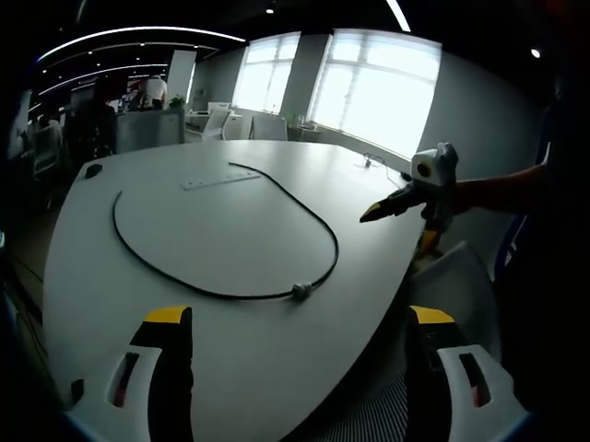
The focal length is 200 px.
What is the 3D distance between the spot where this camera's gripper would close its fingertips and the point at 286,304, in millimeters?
185

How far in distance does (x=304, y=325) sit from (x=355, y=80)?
309.4 centimetres

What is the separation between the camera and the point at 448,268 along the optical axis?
308mm

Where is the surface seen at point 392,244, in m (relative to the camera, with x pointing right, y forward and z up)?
(0.272, 0.516, -0.062)

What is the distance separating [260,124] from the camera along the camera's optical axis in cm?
183.1

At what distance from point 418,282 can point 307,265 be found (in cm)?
26.1

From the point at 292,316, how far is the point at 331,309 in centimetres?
6.8

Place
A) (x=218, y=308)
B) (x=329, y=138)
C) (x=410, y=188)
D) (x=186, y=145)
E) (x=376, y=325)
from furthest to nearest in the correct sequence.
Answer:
(x=329, y=138) → (x=186, y=145) → (x=410, y=188) → (x=376, y=325) → (x=218, y=308)

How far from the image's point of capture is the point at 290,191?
2.115ft

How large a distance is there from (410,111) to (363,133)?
76.2 centimetres

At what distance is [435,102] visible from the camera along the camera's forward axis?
4.994 feet

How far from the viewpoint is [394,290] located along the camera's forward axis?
35.9cm

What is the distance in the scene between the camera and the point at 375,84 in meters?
2.041

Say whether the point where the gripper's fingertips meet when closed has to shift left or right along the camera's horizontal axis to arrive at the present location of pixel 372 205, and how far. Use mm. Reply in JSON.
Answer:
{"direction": "right", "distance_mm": 137}

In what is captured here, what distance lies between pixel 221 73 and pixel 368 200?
634.0 centimetres

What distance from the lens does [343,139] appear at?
8.507ft

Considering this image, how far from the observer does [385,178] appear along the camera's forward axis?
1.292m

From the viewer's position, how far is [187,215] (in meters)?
0.406

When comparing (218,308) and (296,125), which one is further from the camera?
(296,125)

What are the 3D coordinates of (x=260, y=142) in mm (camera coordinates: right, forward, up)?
(-260, 1253, 559)

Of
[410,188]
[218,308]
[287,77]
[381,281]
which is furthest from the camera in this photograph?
[287,77]

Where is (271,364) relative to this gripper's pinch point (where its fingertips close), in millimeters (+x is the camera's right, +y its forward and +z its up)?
(-37, 83, -120)

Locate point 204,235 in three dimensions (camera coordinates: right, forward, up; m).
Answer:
(-0.192, 0.367, -0.025)

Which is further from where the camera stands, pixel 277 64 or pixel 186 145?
pixel 277 64

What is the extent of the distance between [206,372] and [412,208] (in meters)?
1.014

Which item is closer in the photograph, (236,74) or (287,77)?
(287,77)

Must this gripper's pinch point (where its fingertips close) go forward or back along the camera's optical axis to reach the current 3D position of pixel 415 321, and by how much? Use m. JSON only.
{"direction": "back", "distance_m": 0.034}
